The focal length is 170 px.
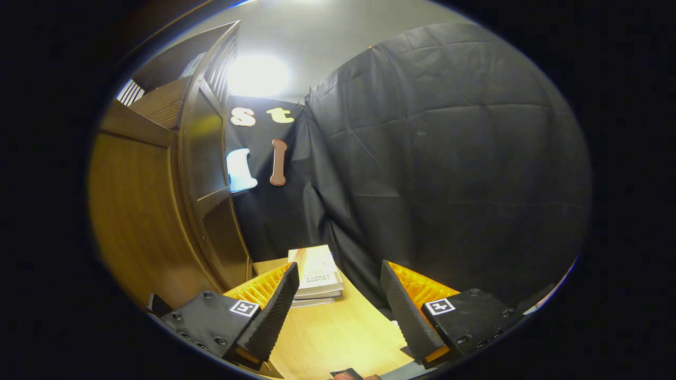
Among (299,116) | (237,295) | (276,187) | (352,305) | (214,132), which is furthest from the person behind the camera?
(299,116)

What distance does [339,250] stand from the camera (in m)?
1.072

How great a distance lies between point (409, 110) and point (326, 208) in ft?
2.543

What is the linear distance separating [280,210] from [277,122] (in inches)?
27.54

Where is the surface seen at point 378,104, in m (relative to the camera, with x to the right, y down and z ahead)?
(0.173, -0.459, 0.651)

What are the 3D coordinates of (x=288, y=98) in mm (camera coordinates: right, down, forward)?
(-473, -993, 1269)

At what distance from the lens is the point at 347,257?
102.7 centimetres

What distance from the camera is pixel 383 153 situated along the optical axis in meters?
0.684

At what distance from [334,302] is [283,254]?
0.456m

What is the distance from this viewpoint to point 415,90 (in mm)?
488

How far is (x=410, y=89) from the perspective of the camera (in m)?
0.504

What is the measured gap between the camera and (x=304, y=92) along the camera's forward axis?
1297 millimetres

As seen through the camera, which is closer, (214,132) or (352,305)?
(214,132)

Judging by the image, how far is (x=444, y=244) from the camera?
1.675ft

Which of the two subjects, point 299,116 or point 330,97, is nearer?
point 330,97

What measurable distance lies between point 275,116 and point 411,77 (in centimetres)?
94.3

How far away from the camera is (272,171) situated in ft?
2.854

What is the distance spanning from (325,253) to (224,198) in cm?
40.1

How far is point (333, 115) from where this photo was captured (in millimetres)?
935

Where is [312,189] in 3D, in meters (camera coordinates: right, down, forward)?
(-0.178, -0.034, 1.091)

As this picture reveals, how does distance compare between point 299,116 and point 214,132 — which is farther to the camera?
point 299,116

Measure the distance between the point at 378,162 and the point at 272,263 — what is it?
0.716 m

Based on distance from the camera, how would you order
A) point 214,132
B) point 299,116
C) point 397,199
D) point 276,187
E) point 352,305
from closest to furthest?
1. point 214,132
2. point 352,305
3. point 397,199
4. point 276,187
5. point 299,116
